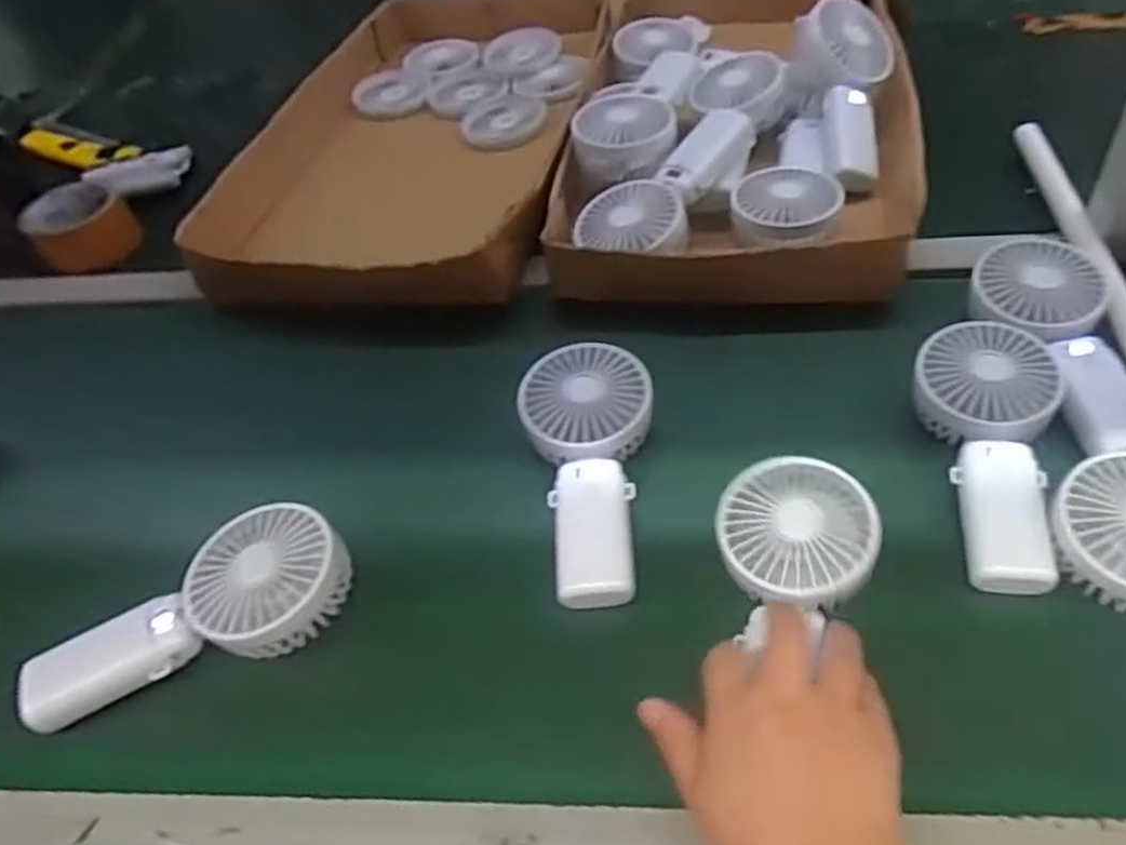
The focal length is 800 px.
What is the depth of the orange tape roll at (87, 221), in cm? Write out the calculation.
Edges: (52, 188), (111, 268)
True span ≈ 9.7 cm
Apparent span = √((111 − 52)² + (268 − 188)²) = 99 px
Distance = focal length × true span ÷ apparent span = 800 × 9.7 ÷ 99 = 78.4 cm
